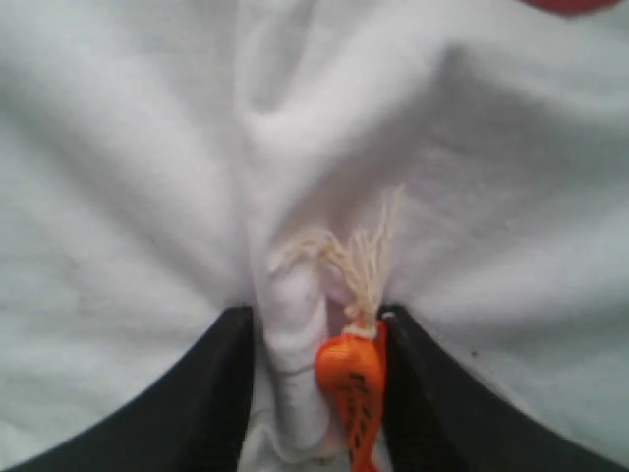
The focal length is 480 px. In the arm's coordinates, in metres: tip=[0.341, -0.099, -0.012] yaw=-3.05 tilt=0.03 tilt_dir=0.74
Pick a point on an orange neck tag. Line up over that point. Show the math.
Orange neck tag: at (351, 384)
Spot straight below the gripper: (319, 343)
Gap right in the picture ≈ 0.007 m
Gap up in the picture ≈ 0.003 m
Picture right, in the arm's axes = (cos(yaw), sin(yaw)) = (cos(-3.05), sin(-3.05)) = (-0.996, -0.091)
Picture up, in the arm's axes = (-sin(yaw), cos(yaw)) = (0.091, -0.996)
Move = gap right × picture right + gap up × picture up = 0.007 × (-0.996, -0.091) + 0.003 × (0.091, -0.996) = (-0.007, -0.004) m
New position = tip + move = (0.341, -0.099) + (-0.007, -0.004) = (0.334, -0.103) m
Distance to move = √((-0.007)² + (-0.004)²) = 0.008 m
Lined up to begin with (within 0.02 m)? 0.008 < 0.02, so yes
